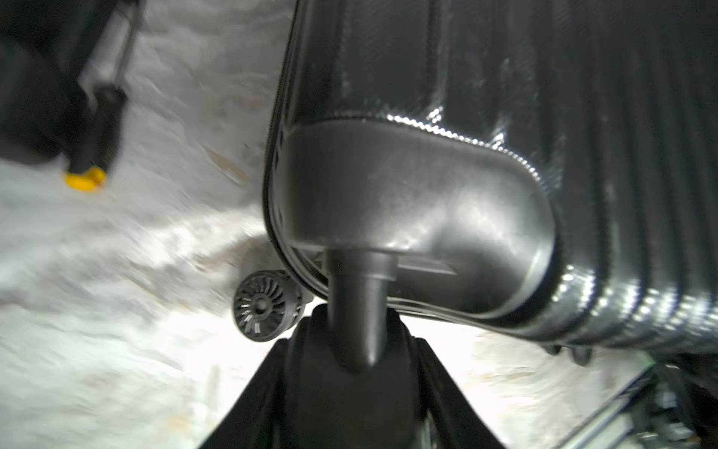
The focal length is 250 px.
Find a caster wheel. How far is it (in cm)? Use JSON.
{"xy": [267, 296], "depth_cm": 21.1}
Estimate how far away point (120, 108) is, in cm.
22.2
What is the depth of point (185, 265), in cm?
22.9
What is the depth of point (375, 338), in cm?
6.8
